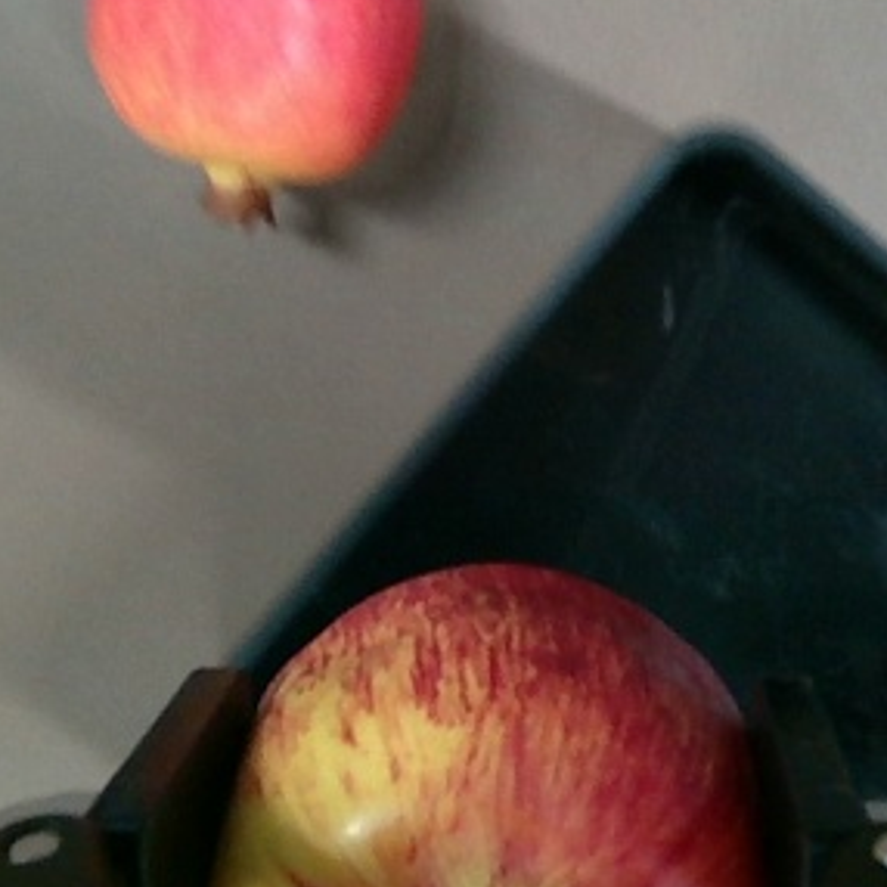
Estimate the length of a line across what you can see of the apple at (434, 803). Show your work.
True size ≈ 5.8 cm
Edges: (234, 803), (755, 803)
Size in pixels = 755 − 234 = 521 px
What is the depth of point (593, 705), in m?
0.13
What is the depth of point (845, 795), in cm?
12.6
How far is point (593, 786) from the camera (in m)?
0.12
